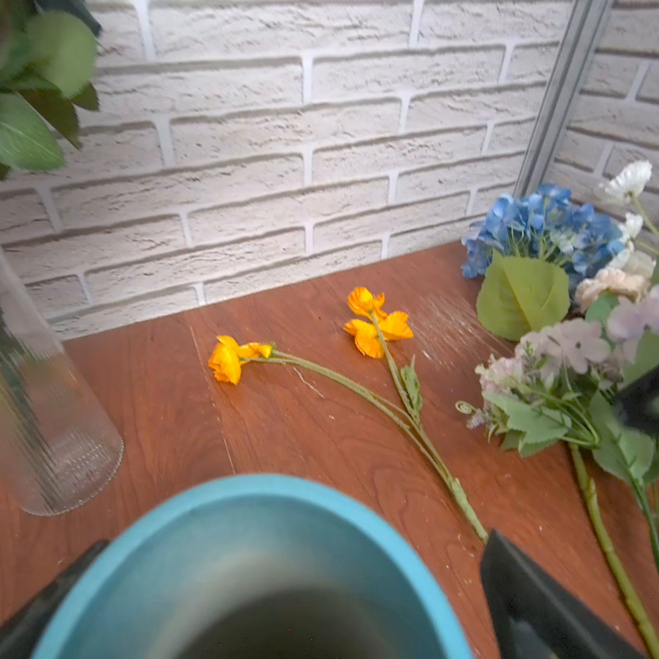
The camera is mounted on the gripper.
distance left right from fingers to the blue vase seen at (251, 496), in centimeters?
Answer: 1.1 left
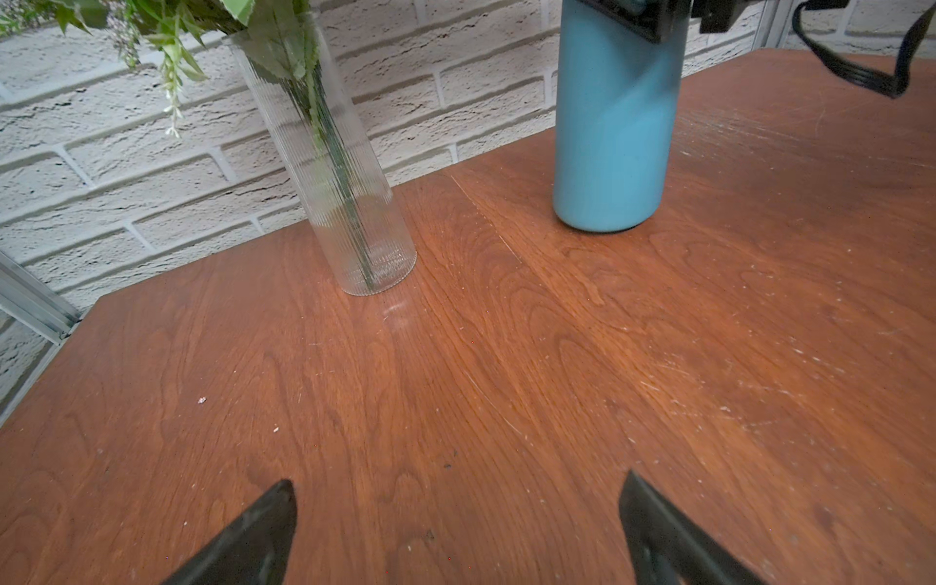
distance left right from fingers to the blue vase, in centimeters?
Answer: 12.1 right
